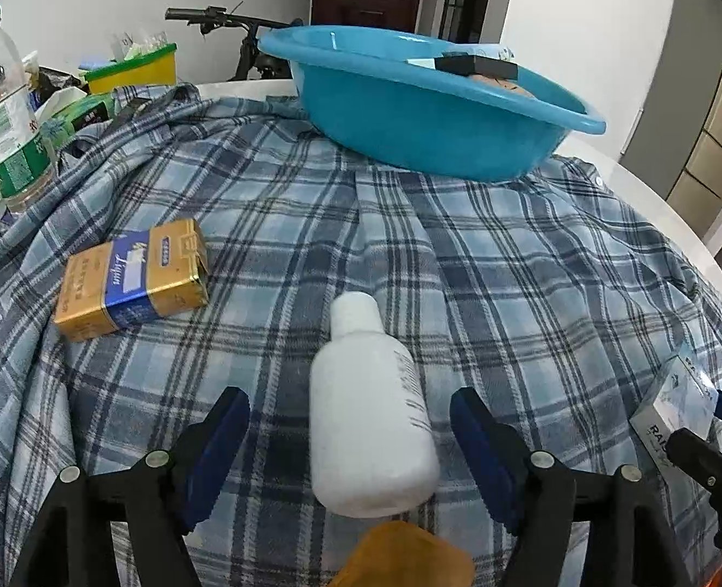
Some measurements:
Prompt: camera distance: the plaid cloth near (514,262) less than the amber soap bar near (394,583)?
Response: No.

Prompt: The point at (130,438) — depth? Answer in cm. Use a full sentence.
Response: The distance from the camera to the point at (130,438) is 10.8cm.

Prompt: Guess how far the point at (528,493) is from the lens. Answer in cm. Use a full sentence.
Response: The point at (528,493) appears at a camera distance of 6.2cm.

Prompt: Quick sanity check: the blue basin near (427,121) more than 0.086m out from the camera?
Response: Yes.

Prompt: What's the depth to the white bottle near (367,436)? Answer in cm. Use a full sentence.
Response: Measured from the camera, the white bottle near (367,436) is 8.7cm away.

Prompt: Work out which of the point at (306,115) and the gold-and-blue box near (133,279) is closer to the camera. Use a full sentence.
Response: When the point at (306,115) and the gold-and-blue box near (133,279) are compared by distance to the camera, the closer is the gold-and-blue box near (133,279).

